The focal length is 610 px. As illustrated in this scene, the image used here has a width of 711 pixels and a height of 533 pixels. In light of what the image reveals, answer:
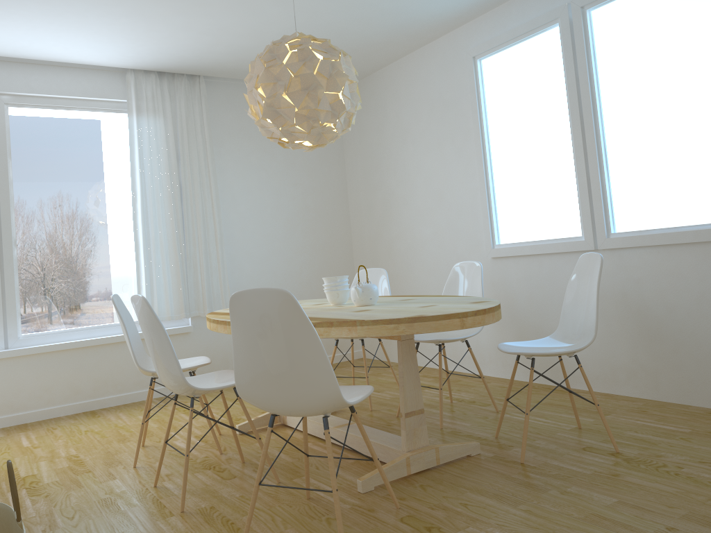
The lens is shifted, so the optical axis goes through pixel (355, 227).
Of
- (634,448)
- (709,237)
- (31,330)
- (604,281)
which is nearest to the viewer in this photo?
(634,448)

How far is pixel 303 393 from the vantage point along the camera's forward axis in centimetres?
207

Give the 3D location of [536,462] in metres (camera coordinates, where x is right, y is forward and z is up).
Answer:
(0.80, 2.73, -1.04)

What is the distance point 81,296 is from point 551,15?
159 inches

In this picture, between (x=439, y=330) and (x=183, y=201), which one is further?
(x=183, y=201)

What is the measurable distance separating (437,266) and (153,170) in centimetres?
249

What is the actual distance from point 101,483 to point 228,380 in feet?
2.69

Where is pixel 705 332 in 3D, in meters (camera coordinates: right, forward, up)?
(1.89, 3.32, -0.56)

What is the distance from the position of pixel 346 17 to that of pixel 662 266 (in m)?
2.66

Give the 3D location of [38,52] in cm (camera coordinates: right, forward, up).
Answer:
(-234, 453, 129)

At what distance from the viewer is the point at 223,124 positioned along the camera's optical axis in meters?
5.55

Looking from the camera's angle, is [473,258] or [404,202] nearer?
[473,258]

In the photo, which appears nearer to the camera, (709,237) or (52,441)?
(709,237)

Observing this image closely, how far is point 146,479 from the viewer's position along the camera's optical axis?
9.77 feet

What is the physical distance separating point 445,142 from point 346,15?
4.25 ft

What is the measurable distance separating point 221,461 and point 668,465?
2.08 m

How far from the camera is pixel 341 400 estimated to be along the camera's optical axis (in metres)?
2.05

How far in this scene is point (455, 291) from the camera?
3920 mm

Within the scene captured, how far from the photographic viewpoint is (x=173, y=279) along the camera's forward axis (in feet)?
16.6

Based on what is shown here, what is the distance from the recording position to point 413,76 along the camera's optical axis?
528 cm

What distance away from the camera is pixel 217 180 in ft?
18.0

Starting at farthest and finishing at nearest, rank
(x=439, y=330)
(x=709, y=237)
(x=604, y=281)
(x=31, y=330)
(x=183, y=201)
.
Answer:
(x=183, y=201) > (x=31, y=330) > (x=604, y=281) > (x=709, y=237) > (x=439, y=330)

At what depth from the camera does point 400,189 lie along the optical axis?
5498mm
